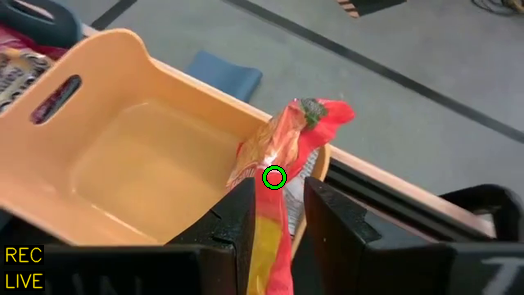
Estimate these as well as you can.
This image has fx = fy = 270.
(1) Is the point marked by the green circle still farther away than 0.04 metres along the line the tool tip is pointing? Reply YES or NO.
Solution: NO
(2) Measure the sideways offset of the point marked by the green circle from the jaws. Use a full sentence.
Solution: To be in line with the point marked by the green circle, the fingertips should slide 0.004 metres to the left.
